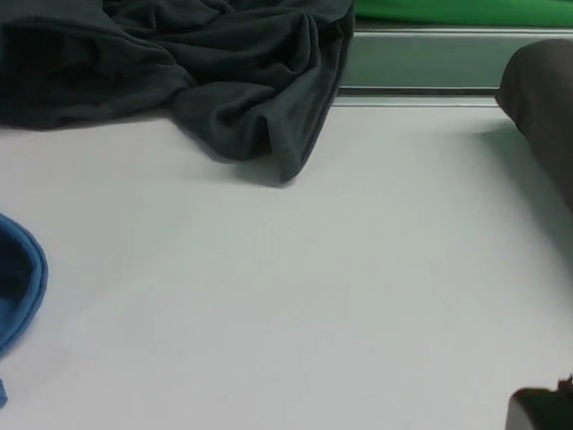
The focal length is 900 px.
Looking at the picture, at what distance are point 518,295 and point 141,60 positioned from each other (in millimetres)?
248

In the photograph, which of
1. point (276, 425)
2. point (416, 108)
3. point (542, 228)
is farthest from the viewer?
point (416, 108)

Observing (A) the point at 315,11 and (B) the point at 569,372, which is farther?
(A) the point at 315,11

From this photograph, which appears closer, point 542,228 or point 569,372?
point 569,372

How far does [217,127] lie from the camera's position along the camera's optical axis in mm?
497

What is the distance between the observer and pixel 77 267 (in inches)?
15.57

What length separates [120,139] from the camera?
498 mm

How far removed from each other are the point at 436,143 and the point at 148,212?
174 millimetres

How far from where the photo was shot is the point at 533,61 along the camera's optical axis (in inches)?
19.71

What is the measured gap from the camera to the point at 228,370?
1.135 ft

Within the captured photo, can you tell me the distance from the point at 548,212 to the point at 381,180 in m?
0.08

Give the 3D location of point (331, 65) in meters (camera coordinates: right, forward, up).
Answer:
(0.027, 0.564, 0.093)

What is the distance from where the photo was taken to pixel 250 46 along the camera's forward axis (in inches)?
21.13

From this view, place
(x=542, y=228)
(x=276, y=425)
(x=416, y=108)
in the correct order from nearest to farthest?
(x=276, y=425) → (x=542, y=228) → (x=416, y=108)

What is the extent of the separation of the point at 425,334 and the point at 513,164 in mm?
162

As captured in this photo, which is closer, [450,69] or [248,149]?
[248,149]

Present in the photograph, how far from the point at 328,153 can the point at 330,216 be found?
0.06 meters

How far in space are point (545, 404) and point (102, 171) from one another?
382mm

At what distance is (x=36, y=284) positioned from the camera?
0.35 metres

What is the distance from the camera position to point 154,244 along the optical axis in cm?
41.4

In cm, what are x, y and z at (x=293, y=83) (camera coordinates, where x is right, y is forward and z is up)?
(0.4, 51.8, 7.5)

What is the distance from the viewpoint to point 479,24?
65.4 centimetres

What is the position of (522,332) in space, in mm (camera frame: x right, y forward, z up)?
(97, 378, -48)
